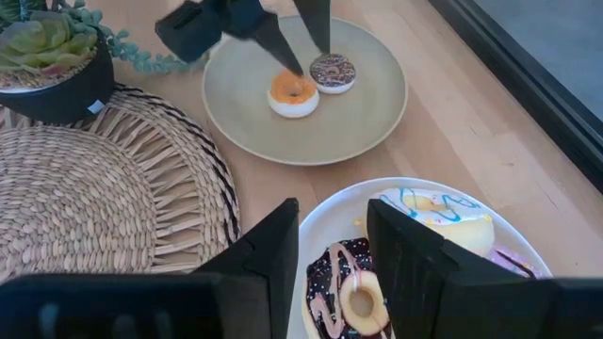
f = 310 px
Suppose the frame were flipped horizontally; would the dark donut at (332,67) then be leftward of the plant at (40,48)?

Yes.

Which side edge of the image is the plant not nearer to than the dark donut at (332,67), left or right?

Right.

